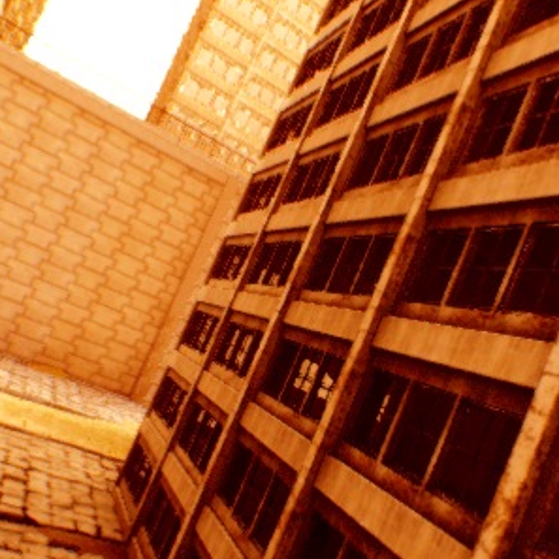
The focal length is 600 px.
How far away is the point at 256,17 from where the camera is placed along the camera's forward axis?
5748 centimetres

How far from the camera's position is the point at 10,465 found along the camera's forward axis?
2368cm

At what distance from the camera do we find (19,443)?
26652mm

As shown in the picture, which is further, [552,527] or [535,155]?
[552,527]

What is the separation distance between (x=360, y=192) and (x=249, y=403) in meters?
6.39

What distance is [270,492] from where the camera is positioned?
13.4 m

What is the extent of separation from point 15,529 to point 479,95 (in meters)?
17.9

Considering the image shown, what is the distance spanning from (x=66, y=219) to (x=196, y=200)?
917 centimetres

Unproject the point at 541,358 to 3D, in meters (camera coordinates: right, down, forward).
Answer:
(3.60, 1.10, 7.92)

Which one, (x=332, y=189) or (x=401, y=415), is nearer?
(x=401, y=415)

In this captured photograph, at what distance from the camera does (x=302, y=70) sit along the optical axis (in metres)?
27.5

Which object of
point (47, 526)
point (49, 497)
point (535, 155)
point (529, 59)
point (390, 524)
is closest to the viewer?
point (390, 524)

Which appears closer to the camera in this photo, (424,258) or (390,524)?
(390,524)

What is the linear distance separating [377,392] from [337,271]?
13.5ft

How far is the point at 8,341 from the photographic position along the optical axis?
42050 millimetres

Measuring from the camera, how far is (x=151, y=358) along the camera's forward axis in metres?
45.1

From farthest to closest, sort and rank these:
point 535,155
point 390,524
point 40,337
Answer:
point 40,337 → point 535,155 → point 390,524

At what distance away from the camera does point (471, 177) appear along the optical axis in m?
11.4

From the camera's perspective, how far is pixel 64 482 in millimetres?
24077

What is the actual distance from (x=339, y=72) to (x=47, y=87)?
27.5m

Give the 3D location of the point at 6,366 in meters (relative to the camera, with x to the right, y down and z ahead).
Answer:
(-16.96, 5.62, 38.93)

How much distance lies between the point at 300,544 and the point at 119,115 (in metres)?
38.3

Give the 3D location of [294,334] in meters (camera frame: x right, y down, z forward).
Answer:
(0.46, 1.50, 15.90)
